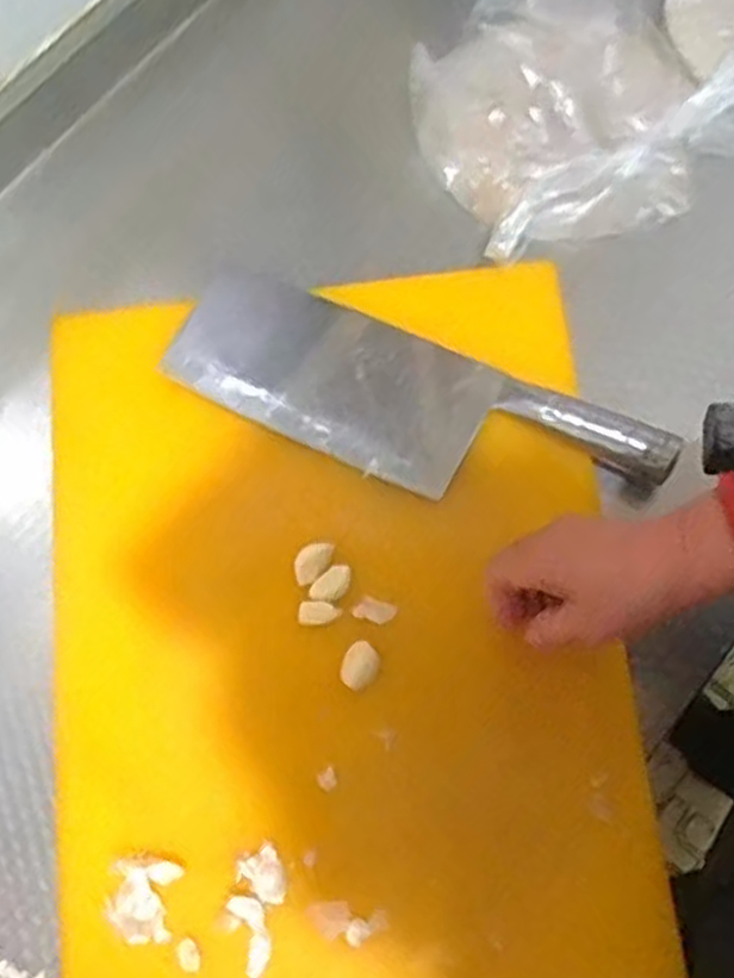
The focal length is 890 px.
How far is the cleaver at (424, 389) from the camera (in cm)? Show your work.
Edge pixels: (197, 301), (664, 483)
Physical size ≈ 31.9 cm
Size in the image = sqrt((664 - 197)^2 + (483 - 301)^2) = 501 px
Distance = focal length * physical size / size in the image = 890 * 31.9 / 501 = 56.7 cm
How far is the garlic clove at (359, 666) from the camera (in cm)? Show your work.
Edge pixels: (360, 639), (360, 691)
Physical size ≈ 3.0 cm
Size in the image = 691 - 639 = 52 px
Distance = focal length * physical size / size in the image = 890 * 3.0 / 52 = 51.3 cm
